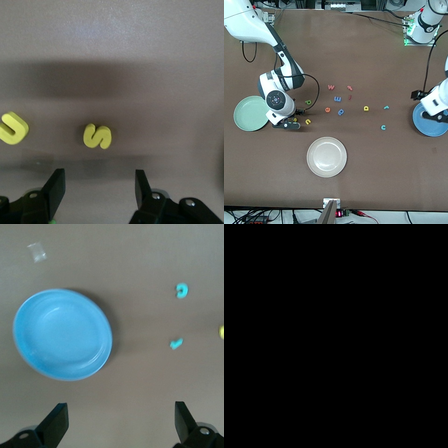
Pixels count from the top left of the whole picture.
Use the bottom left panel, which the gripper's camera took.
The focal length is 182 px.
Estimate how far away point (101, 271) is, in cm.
34.9
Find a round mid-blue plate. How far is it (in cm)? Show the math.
Pixel: (62, 334)
Endpoints: (27, 299), (98, 370)
Size in pixels = √((98 - 27)² + (370 - 299)²) = 100 px
Physical size ≈ 19.9 cm
Depth = focal length × physical size / size in pixels = 182 × 19.9 / 100 = 36.2 cm
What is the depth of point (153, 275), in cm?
35.3
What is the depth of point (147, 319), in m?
0.384
